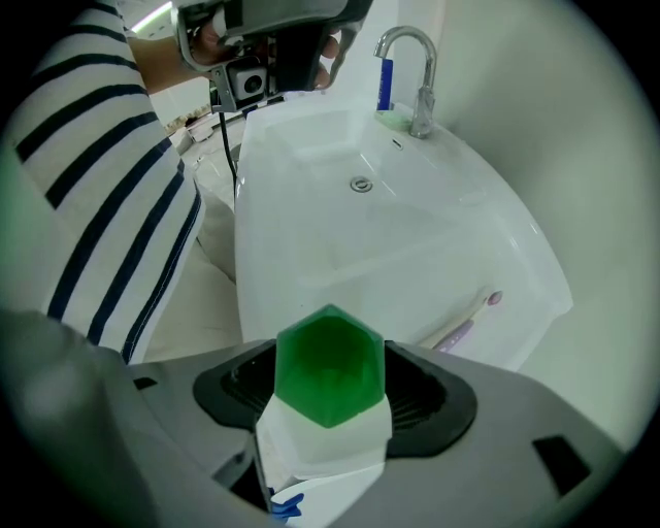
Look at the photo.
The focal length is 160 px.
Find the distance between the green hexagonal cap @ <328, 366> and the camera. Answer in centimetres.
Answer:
7.5 centimetres
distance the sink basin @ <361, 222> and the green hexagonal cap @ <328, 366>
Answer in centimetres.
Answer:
35.7 centimetres
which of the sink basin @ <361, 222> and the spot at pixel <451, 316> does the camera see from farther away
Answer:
The sink basin @ <361, 222>
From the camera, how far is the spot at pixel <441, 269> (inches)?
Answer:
8.4 inches
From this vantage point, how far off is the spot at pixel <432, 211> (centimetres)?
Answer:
30.9 centimetres
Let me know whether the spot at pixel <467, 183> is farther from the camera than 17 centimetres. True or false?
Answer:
True
